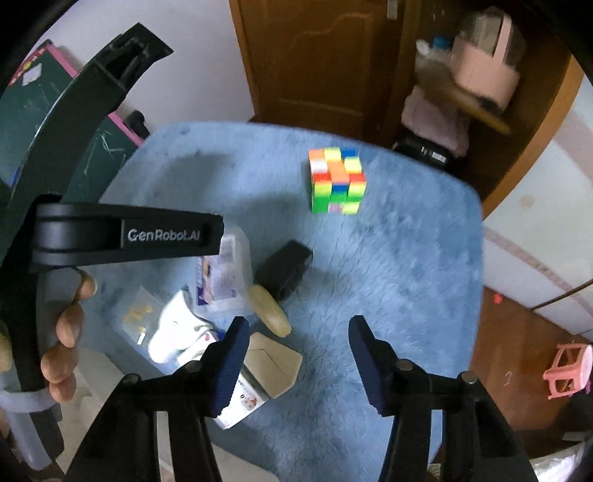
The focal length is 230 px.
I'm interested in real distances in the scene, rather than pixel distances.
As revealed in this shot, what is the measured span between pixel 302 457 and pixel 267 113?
1.617 meters

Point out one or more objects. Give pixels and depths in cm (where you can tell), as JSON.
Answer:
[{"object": "cube", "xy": [337, 182], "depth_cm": 21.4}, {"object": "wooden door", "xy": [326, 55]}, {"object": "beige block", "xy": [272, 365], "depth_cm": 18.4}, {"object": "pink stool", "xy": [567, 369]}]

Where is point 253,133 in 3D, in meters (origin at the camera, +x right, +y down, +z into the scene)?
(-0.077, -0.212, 0.332)

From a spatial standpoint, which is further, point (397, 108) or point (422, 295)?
point (397, 108)

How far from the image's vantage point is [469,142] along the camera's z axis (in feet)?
1.901

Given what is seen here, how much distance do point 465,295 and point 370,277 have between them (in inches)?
4.70

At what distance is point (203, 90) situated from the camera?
814mm

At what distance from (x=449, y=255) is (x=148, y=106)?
1066 millimetres

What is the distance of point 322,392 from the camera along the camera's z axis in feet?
0.625

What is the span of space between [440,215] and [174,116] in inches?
42.42

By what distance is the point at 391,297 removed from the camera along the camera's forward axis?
0.721 ft

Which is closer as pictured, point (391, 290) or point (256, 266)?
point (391, 290)

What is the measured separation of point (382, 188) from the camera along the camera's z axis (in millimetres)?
271

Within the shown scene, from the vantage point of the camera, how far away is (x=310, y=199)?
27.1cm

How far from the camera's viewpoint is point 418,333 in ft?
0.664

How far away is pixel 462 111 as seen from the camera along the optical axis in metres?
0.601

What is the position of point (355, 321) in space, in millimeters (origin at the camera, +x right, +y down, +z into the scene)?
(28, 29, 108)
